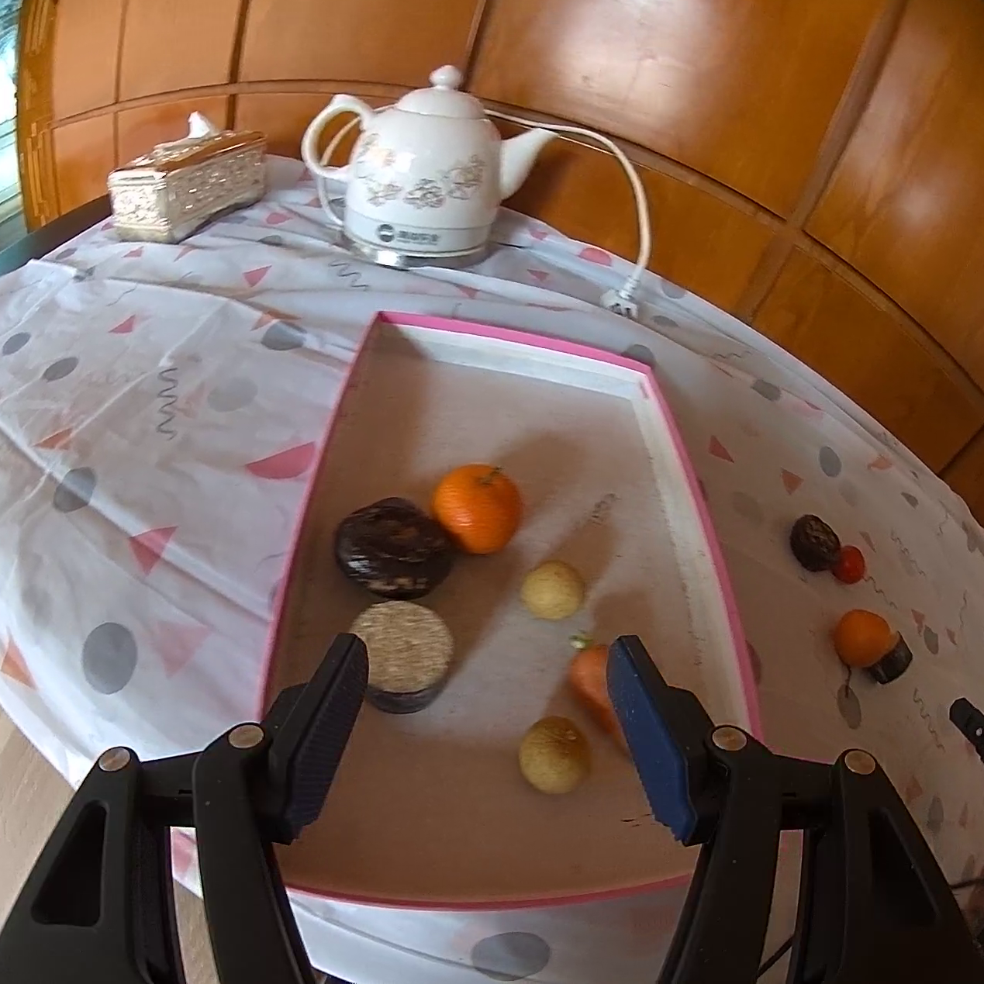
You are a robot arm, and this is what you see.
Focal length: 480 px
(1) If the photo is trimmed a little at a time from the bottom, which of the orange at pixel (478, 505) or the white teapot gets cut off first?
Solution: the orange
(2) If you were moving the tissue box at pixel (189, 181) instead, would you move it left or right, as the camera sees it, to put it dead centre?
Solution: right
